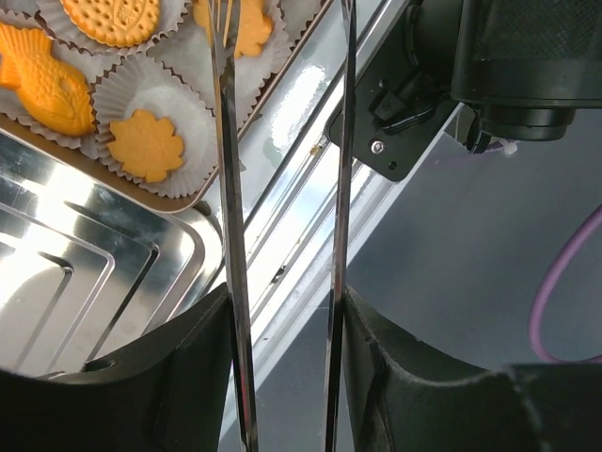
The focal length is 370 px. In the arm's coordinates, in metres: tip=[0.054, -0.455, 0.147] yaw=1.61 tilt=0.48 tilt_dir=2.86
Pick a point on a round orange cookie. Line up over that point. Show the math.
Round orange cookie: pixel (114, 23)
Going straight down, the gripper lands at: (264, 194)
Offset right in the image ≈ -0.077 m
Offset up in the image ≈ 0.105 m
Image right, in the arm's axes = (cos(yaw), sin(yaw)) = (cos(1.61), sin(1.61)) = (-0.039, 0.999)
Image up, in the arm's axes = (-sin(yaw), cos(yaw)) = (-0.999, -0.039)
Move = offset right * image right + offset up * image up = -0.077 * (-0.039, 0.999) + 0.105 * (-0.999, -0.039) = (-0.102, -0.081) m
Target = tip + move = (0.054, -0.455) + (-0.102, -0.081) = (-0.048, -0.536) m
Distance to move = sqrt((-0.102)^2 + (-0.081)^2) = 0.130 m
Lined up to begin with (within 0.02 m)? 0.130 >= 0.02, so no
